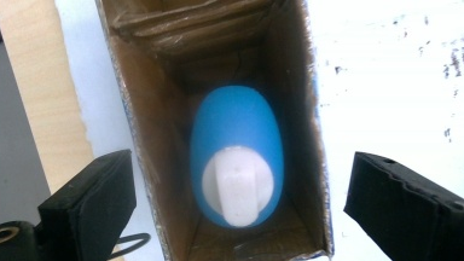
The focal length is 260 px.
the white cap grasp width: 3 cm
lens-to-box distance: 22 cm
range to the blue bottle: 13 cm
the white cap distance to camera: 11 cm
